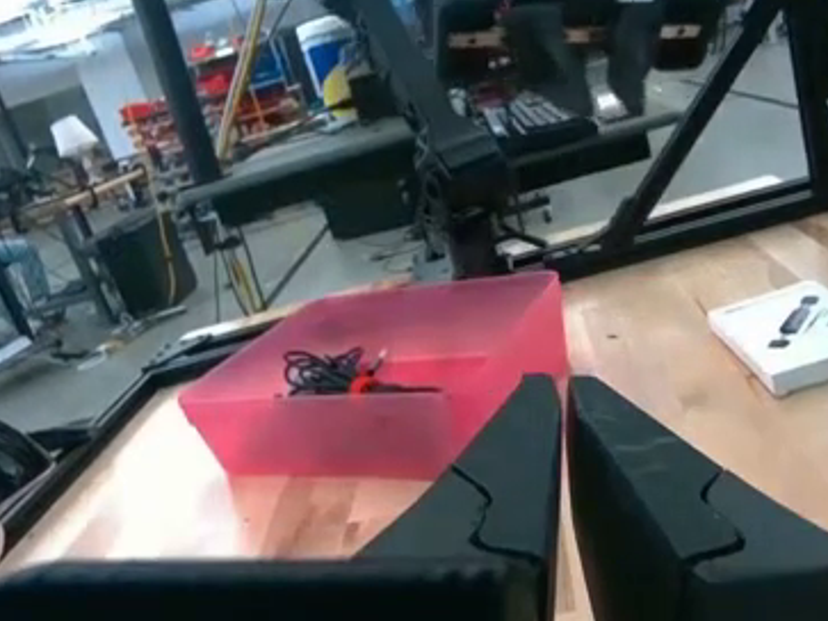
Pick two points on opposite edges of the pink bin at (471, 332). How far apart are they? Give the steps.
Real size ≈ 28.3 cm
Opposite edges: (184, 409), (567, 366)
Apparent size = sqrt((567 - 184)^2 + (409 - 366)^2) = 385 px
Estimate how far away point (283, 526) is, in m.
0.469
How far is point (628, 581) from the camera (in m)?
0.073
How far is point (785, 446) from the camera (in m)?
0.405
